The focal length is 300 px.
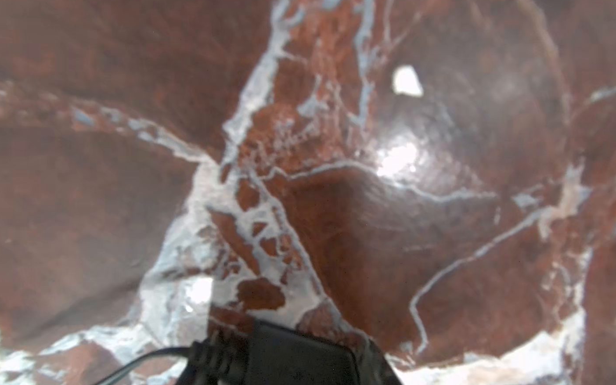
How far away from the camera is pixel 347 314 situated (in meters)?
0.093

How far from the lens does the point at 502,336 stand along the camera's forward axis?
9.9cm

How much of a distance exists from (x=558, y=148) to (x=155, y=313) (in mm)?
115

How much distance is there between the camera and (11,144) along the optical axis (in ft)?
0.216

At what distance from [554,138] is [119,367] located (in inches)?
5.56

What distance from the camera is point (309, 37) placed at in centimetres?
6.1

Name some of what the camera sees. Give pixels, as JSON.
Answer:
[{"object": "plug", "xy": [301, 372]}]

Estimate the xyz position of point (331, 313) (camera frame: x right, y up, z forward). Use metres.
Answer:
(0.007, -0.034, 0.092)

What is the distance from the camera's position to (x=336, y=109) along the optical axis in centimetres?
6.8

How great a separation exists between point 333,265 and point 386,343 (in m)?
0.034

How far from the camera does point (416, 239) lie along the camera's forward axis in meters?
0.083

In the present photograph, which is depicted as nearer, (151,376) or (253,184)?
(253,184)

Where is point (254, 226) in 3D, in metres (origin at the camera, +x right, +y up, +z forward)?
(-0.015, -0.008, 0.079)

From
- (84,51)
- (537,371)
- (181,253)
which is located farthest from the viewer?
(537,371)

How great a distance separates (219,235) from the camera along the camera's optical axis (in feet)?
0.261

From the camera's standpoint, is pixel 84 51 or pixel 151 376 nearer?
pixel 84 51

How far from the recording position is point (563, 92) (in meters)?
0.069

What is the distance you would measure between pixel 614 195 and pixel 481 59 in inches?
1.95
